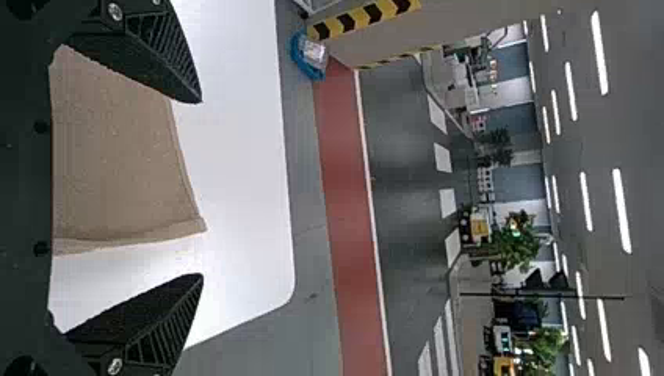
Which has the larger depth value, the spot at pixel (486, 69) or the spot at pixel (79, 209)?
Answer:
The spot at pixel (486, 69)
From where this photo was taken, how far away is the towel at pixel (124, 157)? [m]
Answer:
0.32 m
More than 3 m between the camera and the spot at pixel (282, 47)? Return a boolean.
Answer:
False
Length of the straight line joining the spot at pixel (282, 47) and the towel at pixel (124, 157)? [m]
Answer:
1.97 m
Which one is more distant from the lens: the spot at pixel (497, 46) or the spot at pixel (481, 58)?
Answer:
The spot at pixel (497, 46)
